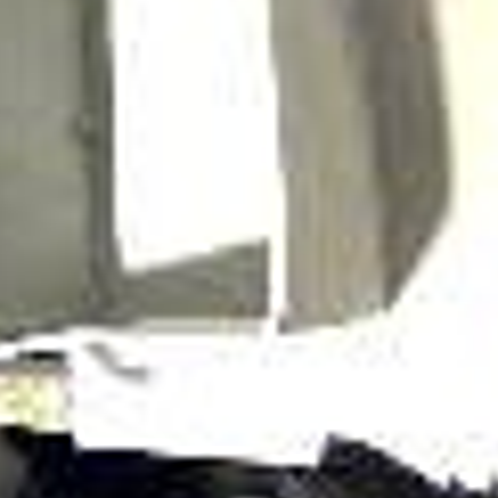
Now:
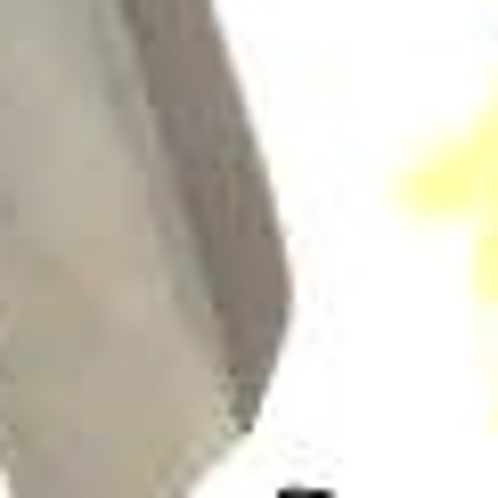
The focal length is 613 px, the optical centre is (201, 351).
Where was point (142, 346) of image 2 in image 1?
[350, 190]
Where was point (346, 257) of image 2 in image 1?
out of view
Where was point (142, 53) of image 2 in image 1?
[364, 0]
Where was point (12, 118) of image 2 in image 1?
out of view
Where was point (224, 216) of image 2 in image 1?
[406, 131]
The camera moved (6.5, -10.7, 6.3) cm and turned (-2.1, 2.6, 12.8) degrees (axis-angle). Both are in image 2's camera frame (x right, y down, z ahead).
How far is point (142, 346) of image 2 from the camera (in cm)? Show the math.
Same point in image 1: (350, 190)
Lens distortion: too large to triangulate
Estimated depth ≈ 24.7 cm
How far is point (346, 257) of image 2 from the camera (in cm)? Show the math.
Same point in image 1: out of view, so can't triangulate
Estimated depth ≈ 27.4 cm
